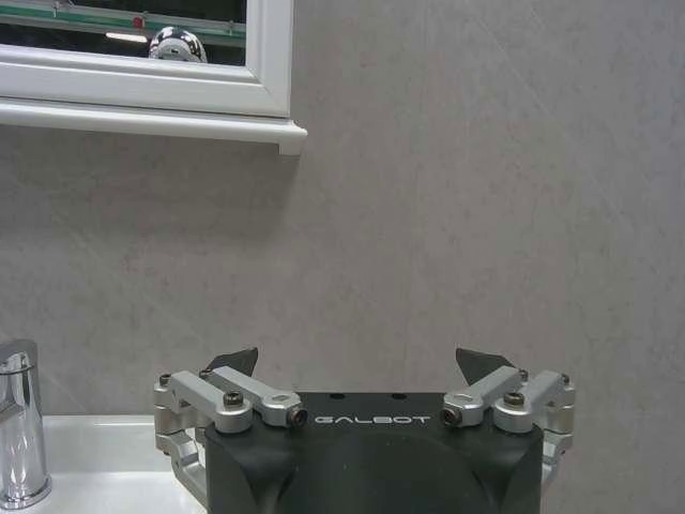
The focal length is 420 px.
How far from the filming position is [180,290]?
562 mm

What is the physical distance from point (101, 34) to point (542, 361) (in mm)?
744

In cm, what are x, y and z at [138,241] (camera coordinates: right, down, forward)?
(-26.0, -2.4, 54.7)

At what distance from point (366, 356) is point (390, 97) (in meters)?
0.366

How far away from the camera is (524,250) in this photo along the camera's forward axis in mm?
621

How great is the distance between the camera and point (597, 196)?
621mm

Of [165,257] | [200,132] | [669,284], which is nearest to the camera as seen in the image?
[200,132]

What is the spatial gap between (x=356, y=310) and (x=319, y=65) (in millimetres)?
336

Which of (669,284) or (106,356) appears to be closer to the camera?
(106,356)

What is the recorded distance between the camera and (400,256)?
601 mm

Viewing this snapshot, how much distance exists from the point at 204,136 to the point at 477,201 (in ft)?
1.254

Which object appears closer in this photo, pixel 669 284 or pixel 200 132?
pixel 200 132

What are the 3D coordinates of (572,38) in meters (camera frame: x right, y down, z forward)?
(0.330, -0.310, 0.579)

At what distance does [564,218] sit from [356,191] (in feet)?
1.042

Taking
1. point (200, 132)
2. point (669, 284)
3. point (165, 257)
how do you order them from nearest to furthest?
point (200, 132) < point (165, 257) < point (669, 284)

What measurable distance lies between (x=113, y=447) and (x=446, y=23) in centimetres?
72.2

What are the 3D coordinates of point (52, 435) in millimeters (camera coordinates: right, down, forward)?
(-371, 230, 541)

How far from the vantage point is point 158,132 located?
0.440 m

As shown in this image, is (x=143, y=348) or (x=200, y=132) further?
(x=143, y=348)

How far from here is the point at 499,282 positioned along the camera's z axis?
624mm

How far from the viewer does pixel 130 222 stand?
543 mm

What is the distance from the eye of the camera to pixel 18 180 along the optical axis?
52.2 centimetres

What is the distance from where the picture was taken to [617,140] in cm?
61.0
